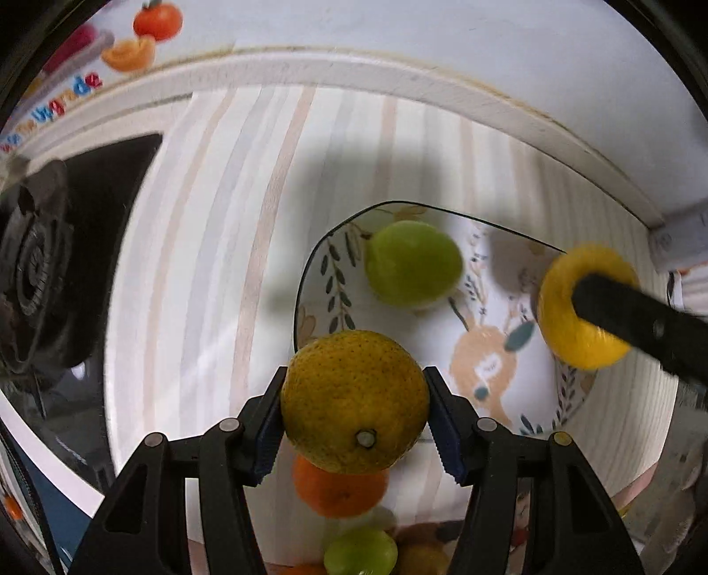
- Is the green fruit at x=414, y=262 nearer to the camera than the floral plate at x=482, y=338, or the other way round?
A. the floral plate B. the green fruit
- B.
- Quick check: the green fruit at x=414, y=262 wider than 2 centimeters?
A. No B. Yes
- B.
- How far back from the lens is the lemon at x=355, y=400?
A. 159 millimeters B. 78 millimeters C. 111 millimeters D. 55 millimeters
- B.
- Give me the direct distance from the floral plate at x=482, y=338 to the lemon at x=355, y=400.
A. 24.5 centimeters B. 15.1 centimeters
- B.
